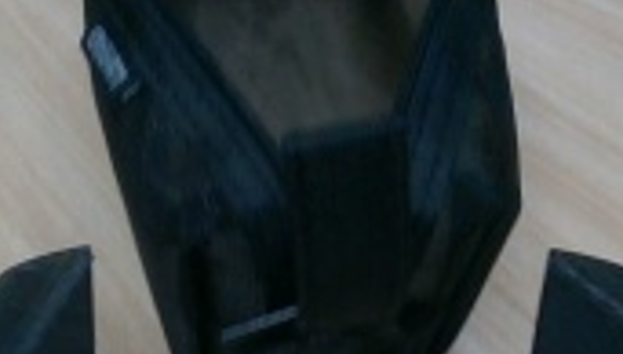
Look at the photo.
Tell me the distance between the camera and the pouch near (304, 144). (Unit: m) Return JSON.
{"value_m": 0.121}

What's the depth to the spot at (355, 63), in m? Return JSON.
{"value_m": 0.268}

Estimate how far from the lens the spot at (38, 89) is. (Unit: m) Return JSON.
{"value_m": 0.256}

I want to know how far the spot at (213, 151) is from the camera. (Unit: m) Return JSON.
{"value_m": 0.142}

